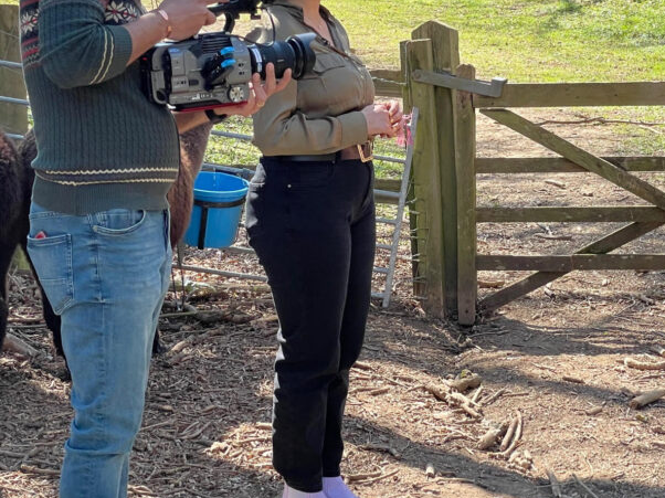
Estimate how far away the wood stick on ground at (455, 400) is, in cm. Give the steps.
Edges: (425, 383), (482, 415)
Actual size ≈ 31.2 cm
Size in pixels = √((482 − 425)² + (415 − 383)²) = 65 px
Focal length ≈ 1010 px
Depth = focal length × actual size ÷ size in pixels = 1010 × 31.2 ÷ 65 = 484.8 cm
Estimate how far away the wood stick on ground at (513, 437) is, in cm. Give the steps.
Edges: (522, 415), (503, 456)
Actual size ≈ 20.0 cm
Size in pixels = √((522 − 503)² + (456 − 415)²) = 45 px
Depth = focal length × actual size ÷ size in pixels = 1010 × 20.0 ÷ 45 = 448.9 cm
